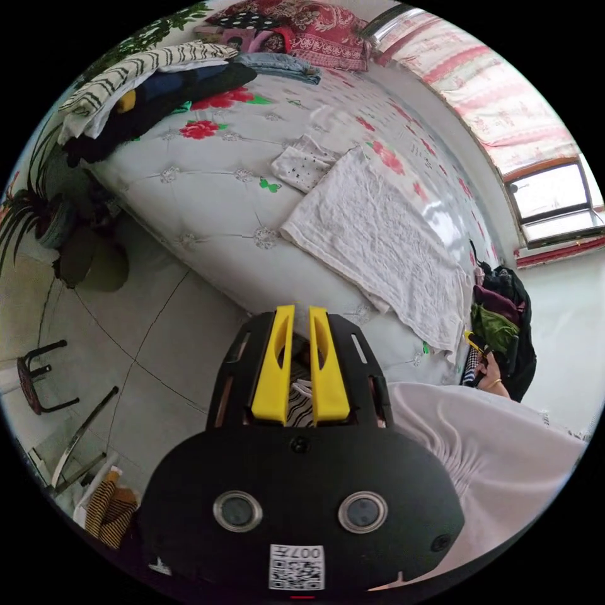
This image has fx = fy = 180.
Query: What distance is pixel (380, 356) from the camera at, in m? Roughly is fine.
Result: About 0.31 m from the camera.
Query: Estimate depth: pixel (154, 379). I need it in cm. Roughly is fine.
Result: Somewhere near 78 cm.
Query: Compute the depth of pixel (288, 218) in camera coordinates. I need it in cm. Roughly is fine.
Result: Around 24 cm.
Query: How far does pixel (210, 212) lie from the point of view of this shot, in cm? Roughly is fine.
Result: Roughly 22 cm from the viewpoint.
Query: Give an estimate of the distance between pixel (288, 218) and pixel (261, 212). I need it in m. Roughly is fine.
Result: The distance is about 0.04 m.
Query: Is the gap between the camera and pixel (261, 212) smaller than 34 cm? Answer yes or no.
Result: yes
